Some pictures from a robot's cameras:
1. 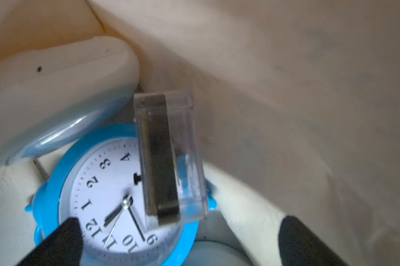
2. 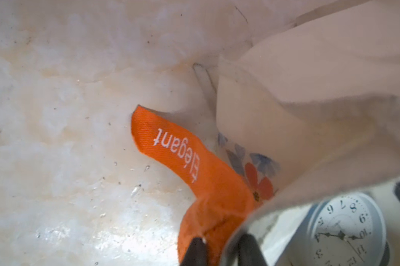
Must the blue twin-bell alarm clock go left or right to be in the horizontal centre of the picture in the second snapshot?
left
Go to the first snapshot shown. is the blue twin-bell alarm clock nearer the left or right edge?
left
